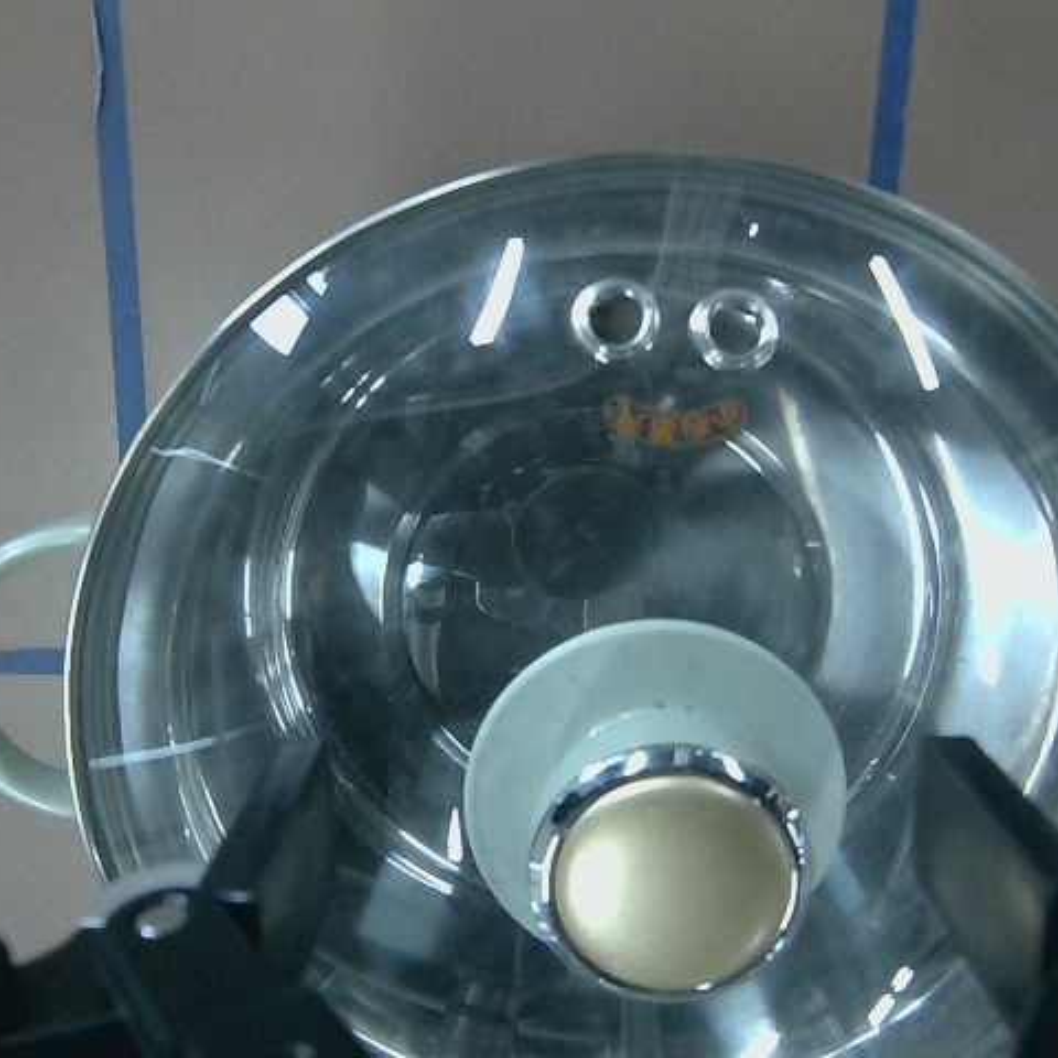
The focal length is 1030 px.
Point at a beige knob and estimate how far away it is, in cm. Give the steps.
Pixel: (677, 880)
Endpoints: (549, 881), (799, 881)
Size in the image = 799 - 549 = 250 px
True size ≈ 3.8 cm
Depth = focal length * true size / size in the image = 1030 * 3.8 / 250 = 15.7 cm
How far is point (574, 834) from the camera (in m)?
0.155
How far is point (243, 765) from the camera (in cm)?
25.1
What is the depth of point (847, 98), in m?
0.310
